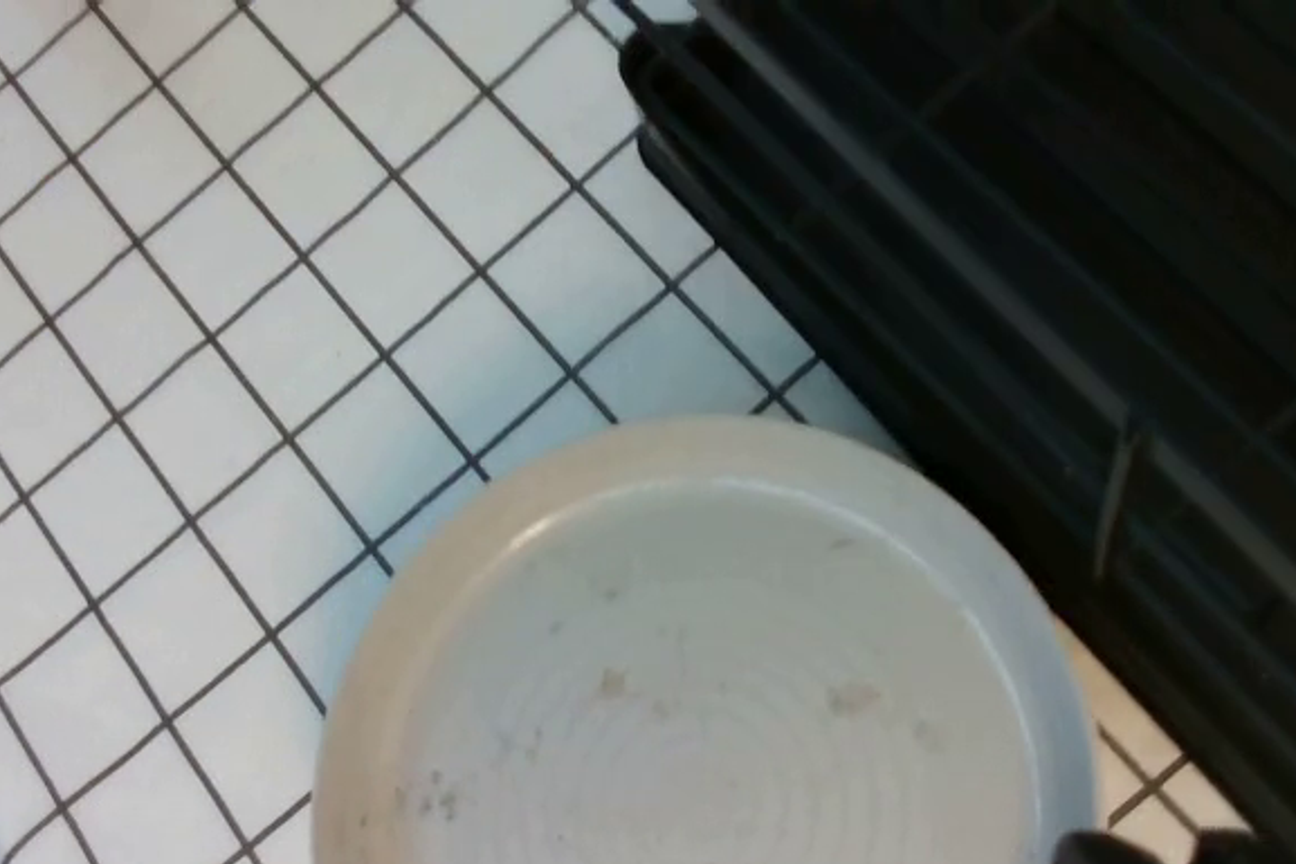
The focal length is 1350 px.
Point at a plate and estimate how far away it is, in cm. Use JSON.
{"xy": [695, 741], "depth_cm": 36.3}
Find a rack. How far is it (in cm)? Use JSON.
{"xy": [1029, 223], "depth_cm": 39.0}
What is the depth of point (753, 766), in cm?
35.8
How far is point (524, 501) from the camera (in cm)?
38.1
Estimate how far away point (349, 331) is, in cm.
44.9
